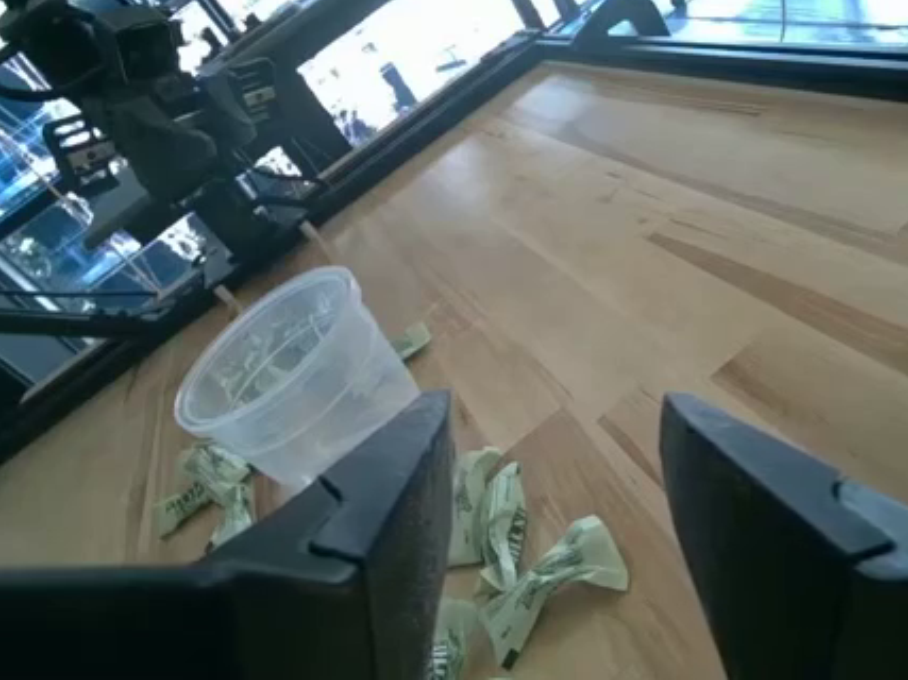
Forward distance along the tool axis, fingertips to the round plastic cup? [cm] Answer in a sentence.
The round plastic cup lies ahead of the gripper tips, along the gripper axis, by 15.5 centimeters.
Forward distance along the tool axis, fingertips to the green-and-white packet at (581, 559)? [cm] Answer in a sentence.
The green-and-white packet at (581, 559) lies ahead of the gripper tips, along the gripper axis, by 9.7 centimeters.
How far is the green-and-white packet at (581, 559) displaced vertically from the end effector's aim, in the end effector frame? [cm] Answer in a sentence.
The gripper's vertical error to the green-and-white packet at (581, 559), expressed in its own frame, is 11.4 centimeters down.
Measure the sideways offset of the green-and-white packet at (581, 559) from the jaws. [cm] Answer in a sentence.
Lining my fingers up with the green-and-white packet at (581, 559) takes a sideways move of 2.0 centimeters to the right.
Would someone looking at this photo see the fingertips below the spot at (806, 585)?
No.
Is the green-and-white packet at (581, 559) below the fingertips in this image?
Yes.
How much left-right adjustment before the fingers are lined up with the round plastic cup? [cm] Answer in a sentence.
Relative to the jaws, the side-to-side position of the round plastic cup is 9.0 centimeters to the left.
